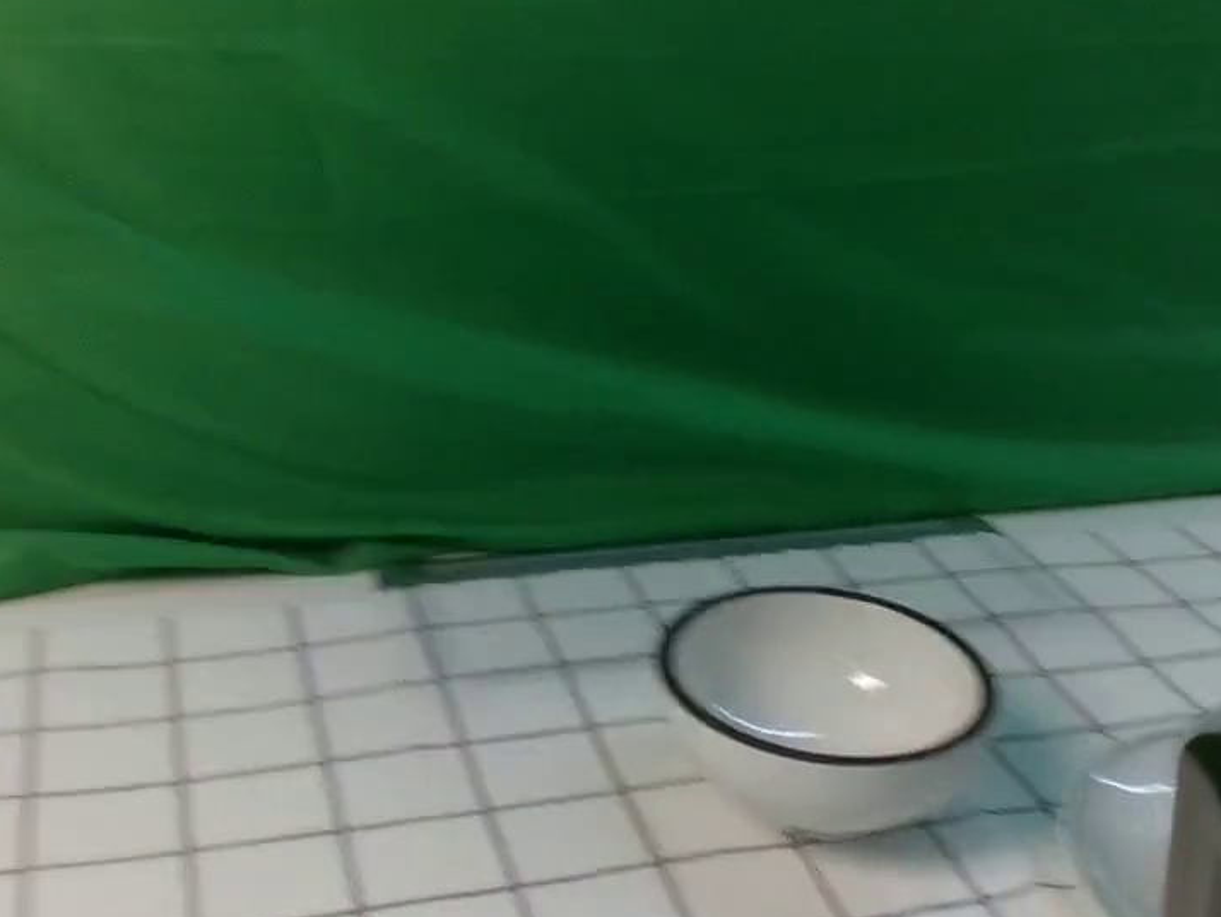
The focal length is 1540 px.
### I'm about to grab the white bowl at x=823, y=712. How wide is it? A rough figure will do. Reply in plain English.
The white bowl at x=823, y=712 has a width of 10 centimeters.

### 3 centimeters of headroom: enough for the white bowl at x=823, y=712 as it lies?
no

